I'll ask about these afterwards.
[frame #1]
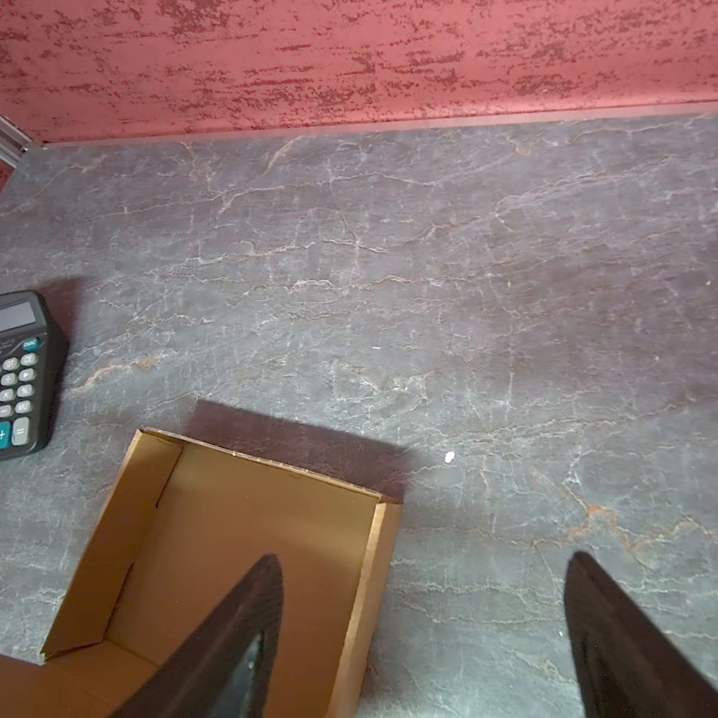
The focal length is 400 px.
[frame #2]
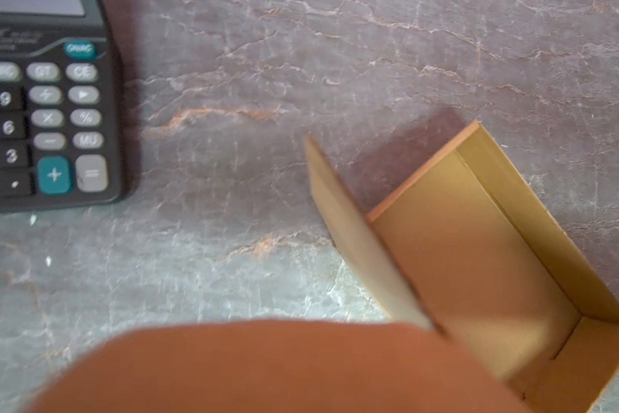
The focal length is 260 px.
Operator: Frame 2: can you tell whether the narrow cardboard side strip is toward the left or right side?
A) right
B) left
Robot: A) right
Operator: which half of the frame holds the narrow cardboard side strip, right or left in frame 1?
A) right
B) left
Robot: B) left
